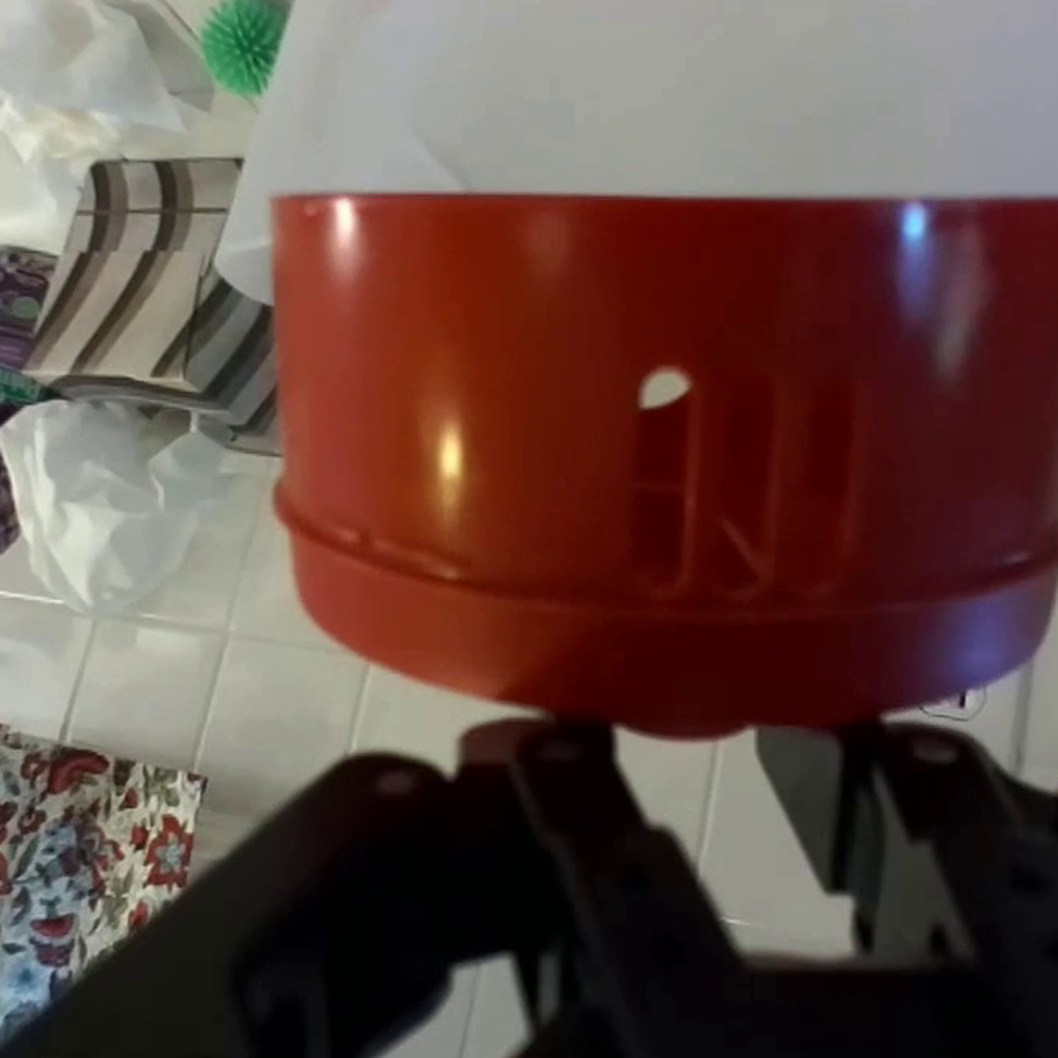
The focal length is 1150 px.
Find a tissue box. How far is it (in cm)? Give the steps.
Pixel: (152, 333)
Edges: (145, 400), (186, 159)
Apparent size = sqrt((186 - 145)**2 + (400 - 159)**2) = 244 px
True size ~ 13.5 cm
Depth = focal length * true size / apparent size = 1150 * 13.5 / 244 = 63.6 cm
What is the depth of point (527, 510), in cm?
12.7
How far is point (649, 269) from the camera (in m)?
0.116
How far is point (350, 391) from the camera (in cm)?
13.8
